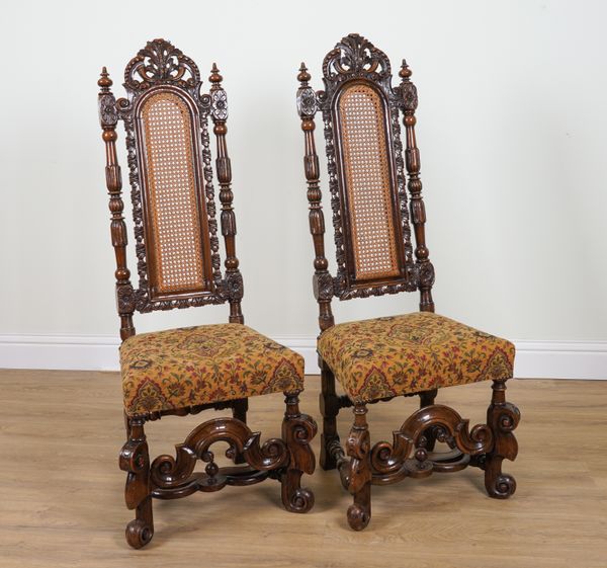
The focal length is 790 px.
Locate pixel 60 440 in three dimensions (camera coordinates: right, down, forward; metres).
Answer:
(-0.88, 0.56, 2.85)

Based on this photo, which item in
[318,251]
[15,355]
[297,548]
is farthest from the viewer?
[15,355]

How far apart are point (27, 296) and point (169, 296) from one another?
150 centimetres

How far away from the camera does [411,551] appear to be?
2.04 m

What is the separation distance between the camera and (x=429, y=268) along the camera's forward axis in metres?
2.66

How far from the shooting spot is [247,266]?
11.8 ft

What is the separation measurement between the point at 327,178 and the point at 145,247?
47.8 inches

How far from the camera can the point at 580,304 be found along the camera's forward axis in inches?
135

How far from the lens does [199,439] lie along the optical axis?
218 centimetres

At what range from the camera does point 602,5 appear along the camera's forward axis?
3.24 metres

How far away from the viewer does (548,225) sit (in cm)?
340

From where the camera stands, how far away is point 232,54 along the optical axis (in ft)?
11.3

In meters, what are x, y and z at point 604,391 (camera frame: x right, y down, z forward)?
(1.24, 0.44, 3.27)

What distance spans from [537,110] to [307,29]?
3.40 ft

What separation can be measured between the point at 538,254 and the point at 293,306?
3.61ft

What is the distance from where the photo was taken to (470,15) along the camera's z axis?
330 cm

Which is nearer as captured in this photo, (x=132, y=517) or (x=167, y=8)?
(x=132, y=517)

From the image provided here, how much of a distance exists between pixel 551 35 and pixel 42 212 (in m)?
2.38

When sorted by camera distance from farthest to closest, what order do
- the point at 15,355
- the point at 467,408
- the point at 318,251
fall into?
the point at 15,355 → the point at 467,408 → the point at 318,251

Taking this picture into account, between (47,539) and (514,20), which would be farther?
(514,20)

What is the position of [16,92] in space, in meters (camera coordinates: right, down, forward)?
(-1.30, -0.87, 3.60)

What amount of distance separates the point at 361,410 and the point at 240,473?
0.41 meters
